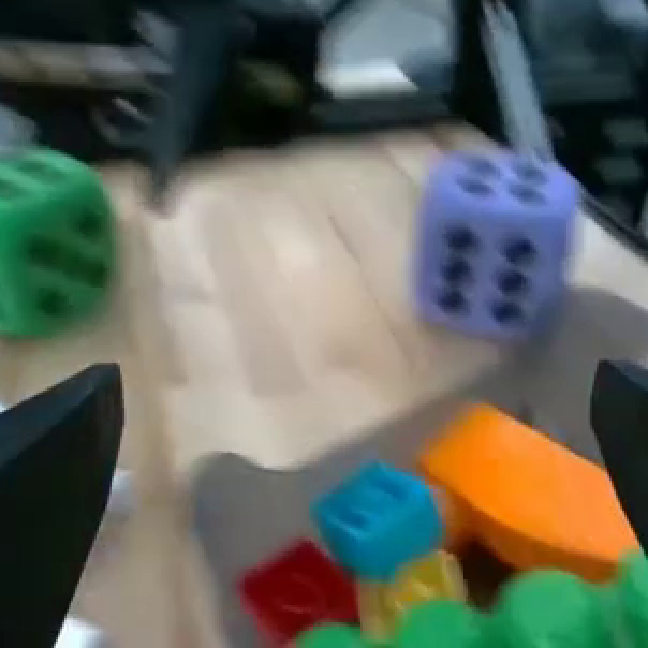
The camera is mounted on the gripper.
1. How wide does the blue block near column 380, row 522 measure?
0.039 metres
2. Please tell me the depth of the blue block near column 380, row 522 as seen from the camera.
0.229 metres
3. Compare the green die near column 22, row 222 with the orange block near column 533, row 494: which one is closer to the camera?
the orange block
